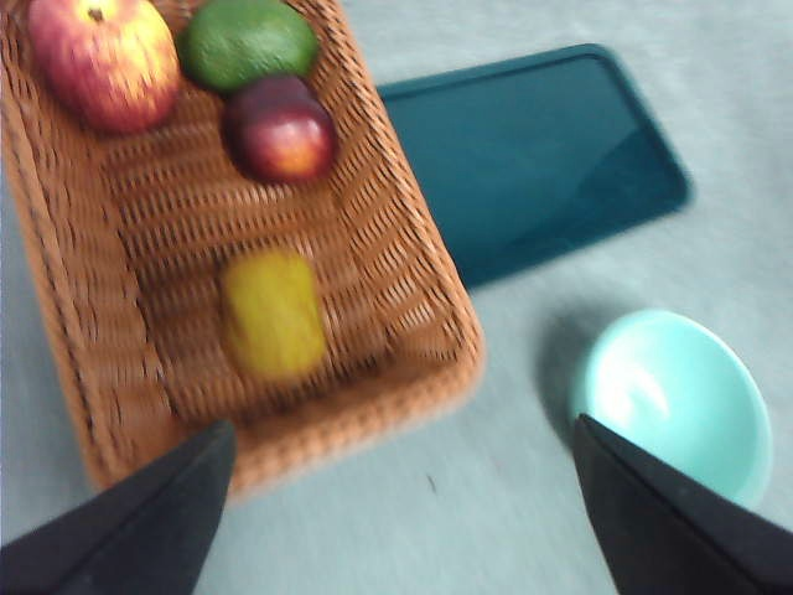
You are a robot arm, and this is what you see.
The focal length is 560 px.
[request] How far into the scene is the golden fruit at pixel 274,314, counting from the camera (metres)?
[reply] 0.286 m
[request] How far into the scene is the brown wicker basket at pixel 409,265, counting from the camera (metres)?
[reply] 0.325 m
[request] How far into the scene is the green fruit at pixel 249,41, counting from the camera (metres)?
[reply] 0.327 m
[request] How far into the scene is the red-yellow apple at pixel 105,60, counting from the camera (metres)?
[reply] 0.285 m
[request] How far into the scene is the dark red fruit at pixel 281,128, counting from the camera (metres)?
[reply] 0.310 m
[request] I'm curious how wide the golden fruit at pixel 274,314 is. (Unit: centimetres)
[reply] 5.0 cm
